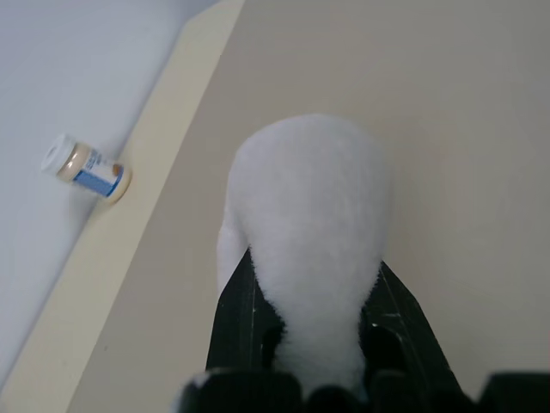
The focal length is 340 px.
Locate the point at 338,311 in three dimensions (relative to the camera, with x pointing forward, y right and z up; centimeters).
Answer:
(6.1, 1.1, -1.9)

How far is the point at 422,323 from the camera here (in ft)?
0.203

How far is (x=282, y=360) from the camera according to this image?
6.0 centimetres

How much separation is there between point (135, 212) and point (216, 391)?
44.4 cm

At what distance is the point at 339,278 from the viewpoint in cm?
6.2

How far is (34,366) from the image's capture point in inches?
17.58

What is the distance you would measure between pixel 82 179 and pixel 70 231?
0.490 ft

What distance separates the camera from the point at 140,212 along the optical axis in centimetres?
44.4

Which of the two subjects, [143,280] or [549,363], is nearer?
[549,363]

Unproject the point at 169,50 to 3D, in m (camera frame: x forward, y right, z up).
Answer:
(0.698, -0.219, 0.329)

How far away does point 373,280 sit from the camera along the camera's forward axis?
0.065 m

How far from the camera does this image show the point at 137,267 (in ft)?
1.269

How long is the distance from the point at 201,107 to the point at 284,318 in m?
0.453

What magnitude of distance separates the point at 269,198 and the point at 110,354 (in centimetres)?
35.5

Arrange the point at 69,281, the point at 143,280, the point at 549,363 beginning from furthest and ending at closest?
1. the point at 69,281
2. the point at 143,280
3. the point at 549,363

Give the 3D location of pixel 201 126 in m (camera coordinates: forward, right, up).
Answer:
(0.444, -0.096, 0.107)

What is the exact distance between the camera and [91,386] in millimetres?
339

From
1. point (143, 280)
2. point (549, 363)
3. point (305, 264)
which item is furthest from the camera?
point (143, 280)

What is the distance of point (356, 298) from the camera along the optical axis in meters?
0.062

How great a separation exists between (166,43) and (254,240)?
2.447 ft

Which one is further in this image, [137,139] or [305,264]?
[137,139]

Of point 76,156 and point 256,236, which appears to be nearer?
point 256,236
